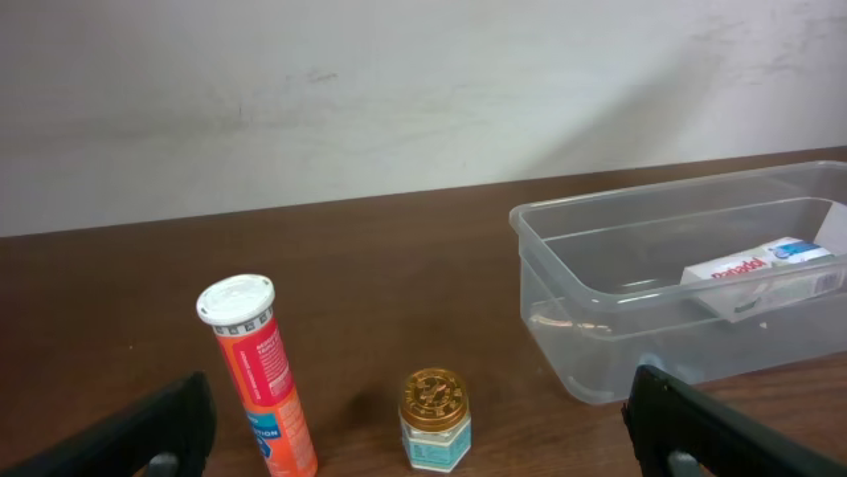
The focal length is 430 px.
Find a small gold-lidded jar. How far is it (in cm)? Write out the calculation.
Position in the image: (433, 396)
Opposite edges: (401, 420), (469, 420)
Size in pixels = 469 - 401 = 68 px
Real size: about 3.8 cm
Depth = focal length * real size / size in pixels = 430 * 3.8 / 68 = 24.0 cm
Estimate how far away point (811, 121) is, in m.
0.663
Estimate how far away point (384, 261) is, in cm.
47.1
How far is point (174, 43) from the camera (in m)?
0.505
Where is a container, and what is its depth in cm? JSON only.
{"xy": [613, 317], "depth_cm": 25.5}
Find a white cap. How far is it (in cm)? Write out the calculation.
Position in the image: (236, 298)
Opposite edges: (198, 312), (273, 287)
Size in pixels = sqrt((273 - 198)^2 + (312 - 287)^2) = 79 px
Real size: about 3.4 cm
Depth = focal length * real size / size in pixels = 430 * 3.4 / 79 = 18.5 cm
